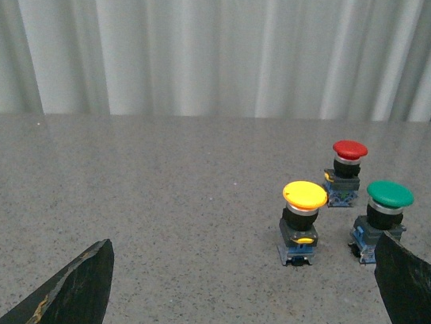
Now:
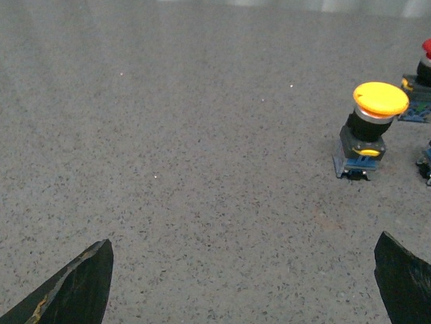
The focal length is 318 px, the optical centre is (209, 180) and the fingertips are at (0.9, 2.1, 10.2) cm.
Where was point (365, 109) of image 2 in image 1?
[294, 205]
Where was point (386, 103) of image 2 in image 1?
[309, 199]
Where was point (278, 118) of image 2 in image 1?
[226, 215]
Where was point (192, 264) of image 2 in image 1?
out of view
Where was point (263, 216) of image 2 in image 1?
[219, 312]
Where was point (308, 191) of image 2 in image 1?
[258, 282]
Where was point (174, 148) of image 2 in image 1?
[131, 253]
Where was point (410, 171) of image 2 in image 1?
[344, 251]
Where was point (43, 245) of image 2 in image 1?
out of view
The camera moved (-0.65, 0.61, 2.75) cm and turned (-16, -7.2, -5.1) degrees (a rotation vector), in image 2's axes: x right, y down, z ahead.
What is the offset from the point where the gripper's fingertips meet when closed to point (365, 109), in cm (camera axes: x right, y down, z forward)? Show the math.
In image 1: (294, 205)
Lens distortion: small, but the point shifts too little to triangulate reliably
Estimated depth ~ 22.9 cm
Right of the camera ~ 11.4 cm
Down from the camera ~ -5.1 cm
From the fingertips = (right, down, depth) - fingertips = (11.4, -5.1, 22.9) - (0.9, 2.1, 10.2) = (10.5, -7.2, 12.7) cm
Between the fingers? no
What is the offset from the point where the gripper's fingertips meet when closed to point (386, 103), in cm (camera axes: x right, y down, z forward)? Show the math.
In image 1: (309, 199)
Lens distortion: small
Corrected for the turn = (309, 199) rotated by (16, 7.2, 5.1) degrees = (359, 119)
Disparity in x = 359 - 386 = -27 px
Pixels from centre = 359 - 209 = 150 px
Depth = (focal length * move right - pixels from centre * move ahead) / disparity = (318 * (-0.65) - 150 * 2.75) / (-27) = (-206.7 - 412.5) / (-27) = -619.2 / (-27) = 22.9 cm
Right of the camera ~ 12.9 cm
Down from the camera ~ -5.6 cm
From the fingertips = (right, down, depth) - fingertips = (12.9, -5.6, 22.9) - (0.9, 2.1, 10.2) = (12.0, -7.7, 12.7) cm
Between the fingers? no
